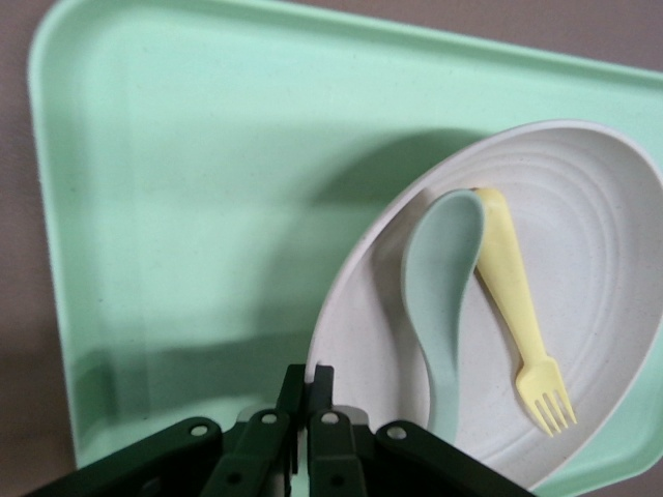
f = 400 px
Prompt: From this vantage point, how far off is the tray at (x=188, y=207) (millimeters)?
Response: From the viewpoint of this photo, the tray at (x=188, y=207) is 143 mm away.

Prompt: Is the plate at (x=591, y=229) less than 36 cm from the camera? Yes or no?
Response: yes

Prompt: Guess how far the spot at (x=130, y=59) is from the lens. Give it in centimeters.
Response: Along the camera's viewing axis, the spot at (x=130, y=59) is 12.6 cm out.

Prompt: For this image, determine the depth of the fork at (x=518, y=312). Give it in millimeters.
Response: The camera is separated from the fork at (x=518, y=312) by 187 mm.

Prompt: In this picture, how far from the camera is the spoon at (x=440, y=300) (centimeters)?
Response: The camera sees the spoon at (x=440, y=300) at a depth of 16.3 cm.

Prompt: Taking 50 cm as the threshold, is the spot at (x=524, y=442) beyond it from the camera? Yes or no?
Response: no

